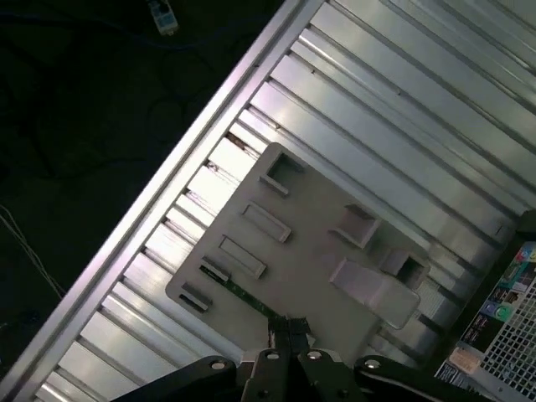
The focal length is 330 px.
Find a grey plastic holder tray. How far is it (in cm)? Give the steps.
Pixel: (280, 238)
Edge pixels: (217, 216), (376, 329)
Span in pixels = √((376 − 217)² + (329 − 216)²) = 195 px
True span ≈ 21.7 cm
Depth = focal length × true span ÷ span in pixels = 330 × 21.7 ÷ 195 = 36.7 cm
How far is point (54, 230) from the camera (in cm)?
117.0
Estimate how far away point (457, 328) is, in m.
0.356
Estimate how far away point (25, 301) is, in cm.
115.9
